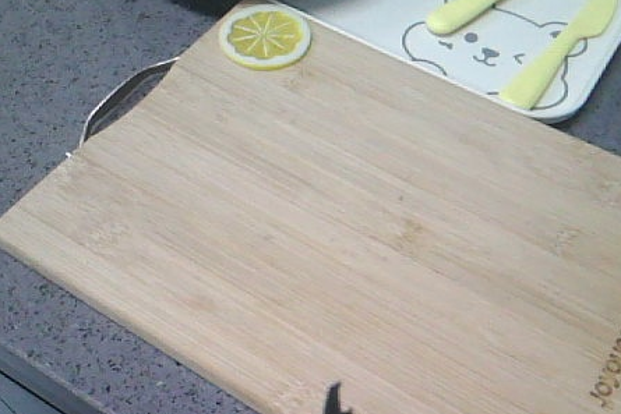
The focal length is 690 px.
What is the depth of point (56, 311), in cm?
35.6
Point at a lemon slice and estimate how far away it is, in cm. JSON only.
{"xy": [263, 35], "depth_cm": 44.1}
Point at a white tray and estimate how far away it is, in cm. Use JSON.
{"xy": [377, 4], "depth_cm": 48.9}
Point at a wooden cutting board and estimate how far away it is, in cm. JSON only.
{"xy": [309, 225], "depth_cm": 37.0}
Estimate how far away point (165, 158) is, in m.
0.391
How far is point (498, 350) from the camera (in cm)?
33.3
